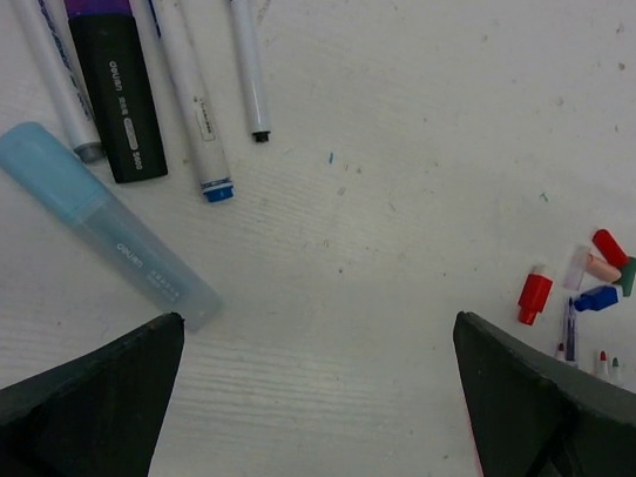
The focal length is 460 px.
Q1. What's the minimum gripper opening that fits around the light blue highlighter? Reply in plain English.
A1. Measured across, the light blue highlighter comes to 22 millimeters.

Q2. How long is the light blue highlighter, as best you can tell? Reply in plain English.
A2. The object referred to as the light blue highlighter is roughly 118 millimeters long.

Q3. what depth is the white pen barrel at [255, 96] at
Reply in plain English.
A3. The distance from the camera to the white pen barrel at [255, 96] is 234 millimeters.

